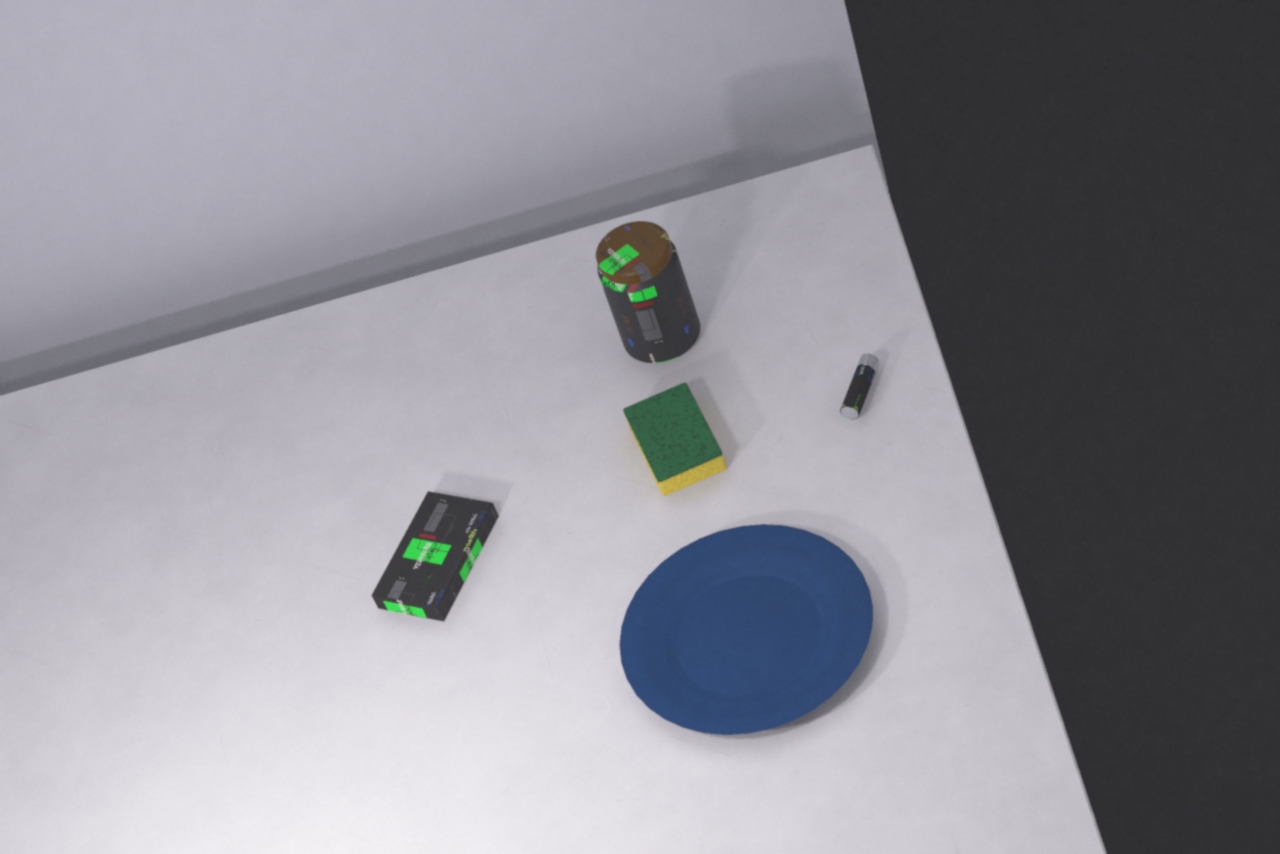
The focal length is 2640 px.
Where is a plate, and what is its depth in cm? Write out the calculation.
Pixel: (746, 629)
Edge pixels: (624, 670), (868, 588)
Span in pixels = sqrt((868 - 624)^2 + (670 - 588)^2) = 257 px
True span ≈ 21.9 cm
Depth = focal length * true span / span in pixels = 2640 * 21.9 / 257 = 225.0 cm
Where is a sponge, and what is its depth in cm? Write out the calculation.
Pixel: (675, 439)
Edge pixels: (642, 454), (707, 423)
Span in pixels = sqrt((707 - 642)^2 + (454 - 423)^2) = 72 px
True span ≈ 6.6 cm
Depth = focal length * true span / span in pixels = 2640 * 6.6 / 72 = 242.0 cm
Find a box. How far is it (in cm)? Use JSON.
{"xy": [435, 556], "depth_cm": 238.0}
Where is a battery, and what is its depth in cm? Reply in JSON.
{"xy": [859, 386], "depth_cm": 239.8}
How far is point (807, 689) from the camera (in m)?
2.200
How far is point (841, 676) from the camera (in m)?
2.196
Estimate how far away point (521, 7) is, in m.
2.542
